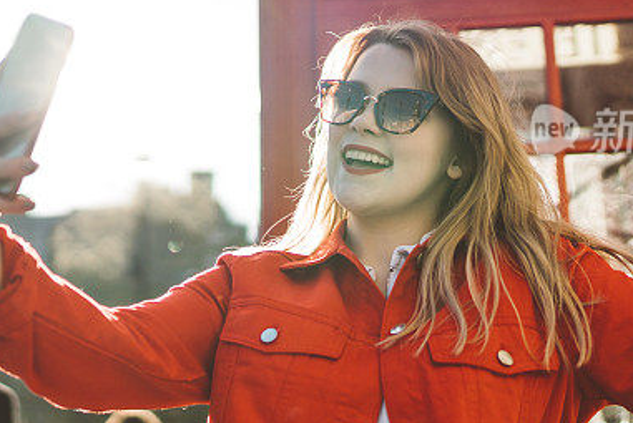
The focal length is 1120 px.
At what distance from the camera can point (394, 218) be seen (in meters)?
2.00

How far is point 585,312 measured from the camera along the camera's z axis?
1.84 meters

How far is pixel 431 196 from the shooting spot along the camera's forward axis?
2040 millimetres

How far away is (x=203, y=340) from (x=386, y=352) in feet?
1.06

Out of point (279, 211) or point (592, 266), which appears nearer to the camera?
point (592, 266)

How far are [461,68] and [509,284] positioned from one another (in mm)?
395

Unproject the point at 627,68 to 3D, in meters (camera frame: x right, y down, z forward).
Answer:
(0.75, -0.35, 2.77)

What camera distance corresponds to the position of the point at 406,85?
1.98 m

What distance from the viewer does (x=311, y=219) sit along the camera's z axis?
2.12m

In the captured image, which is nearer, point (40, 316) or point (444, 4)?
point (40, 316)

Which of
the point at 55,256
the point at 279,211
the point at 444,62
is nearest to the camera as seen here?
the point at 444,62

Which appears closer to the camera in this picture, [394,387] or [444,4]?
[394,387]

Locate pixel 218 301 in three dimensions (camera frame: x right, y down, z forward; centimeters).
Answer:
(-17, 15, 194)

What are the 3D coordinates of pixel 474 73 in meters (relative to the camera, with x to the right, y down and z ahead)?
(0.28, -0.25, 2.03)

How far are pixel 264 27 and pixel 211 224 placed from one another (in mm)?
28159

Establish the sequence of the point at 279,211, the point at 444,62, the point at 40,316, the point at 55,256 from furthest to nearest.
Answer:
the point at 55,256 > the point at 279,211 > the point at 444,62 > the point at 40,316

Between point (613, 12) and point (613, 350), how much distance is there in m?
1.22

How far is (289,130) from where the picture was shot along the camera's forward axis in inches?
106

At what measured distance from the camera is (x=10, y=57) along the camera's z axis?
1498mm

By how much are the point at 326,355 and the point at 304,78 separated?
1.11 m

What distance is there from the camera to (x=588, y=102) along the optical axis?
9.20 ft

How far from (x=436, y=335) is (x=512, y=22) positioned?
1272 mm

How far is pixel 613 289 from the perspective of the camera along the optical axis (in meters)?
1.86
